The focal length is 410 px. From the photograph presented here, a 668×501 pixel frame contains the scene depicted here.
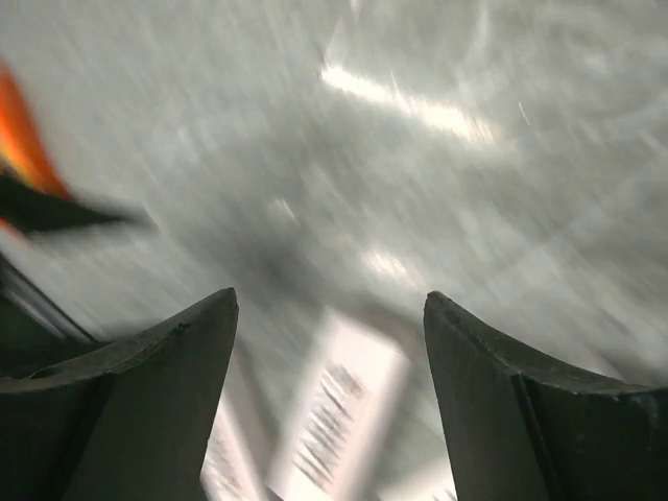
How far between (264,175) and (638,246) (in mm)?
252

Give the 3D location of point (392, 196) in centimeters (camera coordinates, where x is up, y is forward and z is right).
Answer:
(3.5, 28.0, 3.5)

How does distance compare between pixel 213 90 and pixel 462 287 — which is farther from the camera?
pixel 213 90

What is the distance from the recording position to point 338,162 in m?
0.295

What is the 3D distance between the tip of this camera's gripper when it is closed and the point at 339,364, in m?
0.140

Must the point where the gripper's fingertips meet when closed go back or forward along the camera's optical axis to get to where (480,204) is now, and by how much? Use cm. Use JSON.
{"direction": "forward", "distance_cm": 10.5}

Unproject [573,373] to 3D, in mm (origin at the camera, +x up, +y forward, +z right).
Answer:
(-23, 75, 43)

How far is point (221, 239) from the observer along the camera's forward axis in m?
0.355

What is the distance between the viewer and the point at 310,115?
30.0cm

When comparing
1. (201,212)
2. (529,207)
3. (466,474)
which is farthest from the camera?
(201,212)

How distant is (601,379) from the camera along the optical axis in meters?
0.072

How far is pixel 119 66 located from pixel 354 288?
31.1cm

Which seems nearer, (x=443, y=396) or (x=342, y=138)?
(x=443, y=396)

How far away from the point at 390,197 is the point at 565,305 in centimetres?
12.6

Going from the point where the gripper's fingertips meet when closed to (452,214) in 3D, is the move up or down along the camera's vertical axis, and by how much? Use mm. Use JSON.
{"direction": "up", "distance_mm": 40}

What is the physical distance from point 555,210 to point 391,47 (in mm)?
146

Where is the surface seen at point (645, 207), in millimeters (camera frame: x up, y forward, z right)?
(22, 216, 162)

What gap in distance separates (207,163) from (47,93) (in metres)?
0.245

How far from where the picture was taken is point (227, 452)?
337mm

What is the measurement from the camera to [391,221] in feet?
0.926

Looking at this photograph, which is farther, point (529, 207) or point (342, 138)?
point (342, 138)

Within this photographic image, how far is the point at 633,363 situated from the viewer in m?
0.228

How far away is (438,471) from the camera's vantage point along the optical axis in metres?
0.256

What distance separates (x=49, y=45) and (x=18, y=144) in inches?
4.37

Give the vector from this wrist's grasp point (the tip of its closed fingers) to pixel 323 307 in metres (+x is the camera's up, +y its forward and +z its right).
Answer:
(-0.027, 0.167, -0.009)

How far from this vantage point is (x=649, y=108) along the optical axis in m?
0.210

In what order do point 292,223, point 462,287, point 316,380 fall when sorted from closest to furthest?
point 462,287 < point 316,380 < point 292,223
